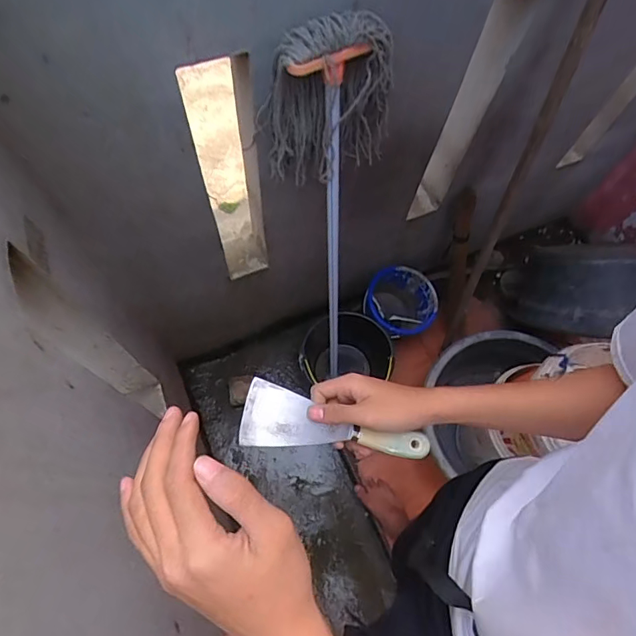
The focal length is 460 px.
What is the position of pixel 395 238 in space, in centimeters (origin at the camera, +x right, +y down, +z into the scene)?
(24.0, -24.8, 142.1)

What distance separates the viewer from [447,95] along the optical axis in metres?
0.802

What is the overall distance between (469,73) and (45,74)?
2.042 ft

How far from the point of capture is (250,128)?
0.764 metres

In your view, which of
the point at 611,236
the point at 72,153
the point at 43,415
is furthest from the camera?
the point at 611,236

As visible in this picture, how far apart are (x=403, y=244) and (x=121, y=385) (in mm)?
927

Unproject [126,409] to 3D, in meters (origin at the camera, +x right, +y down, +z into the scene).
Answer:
(-0.294, 0.141, 0.703)

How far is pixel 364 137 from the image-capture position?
80.5 cm

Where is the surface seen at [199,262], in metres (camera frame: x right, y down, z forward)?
(-0.272, -0.126, 1.048)

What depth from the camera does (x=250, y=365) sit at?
1643 millimetres

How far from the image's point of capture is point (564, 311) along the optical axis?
131.8 centimetres

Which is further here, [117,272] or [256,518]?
[117,272]

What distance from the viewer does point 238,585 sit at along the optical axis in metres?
0.256

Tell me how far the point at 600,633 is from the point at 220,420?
4.493 ft

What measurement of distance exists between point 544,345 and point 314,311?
2.431 ft

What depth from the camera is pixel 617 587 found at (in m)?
0.269

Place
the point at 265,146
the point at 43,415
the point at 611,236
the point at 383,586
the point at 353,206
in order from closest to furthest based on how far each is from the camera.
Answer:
the point at 43,415, the point at 265,146, the point at 353,206, the point at 383,586, the point at 611,236

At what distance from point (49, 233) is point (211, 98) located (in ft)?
6.351

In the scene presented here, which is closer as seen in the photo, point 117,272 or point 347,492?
point 117,272

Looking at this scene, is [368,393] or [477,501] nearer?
[368,393]

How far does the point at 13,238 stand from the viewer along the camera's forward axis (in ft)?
1.694

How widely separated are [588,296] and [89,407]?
1277 millimetres

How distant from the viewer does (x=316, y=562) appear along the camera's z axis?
53.97 inches
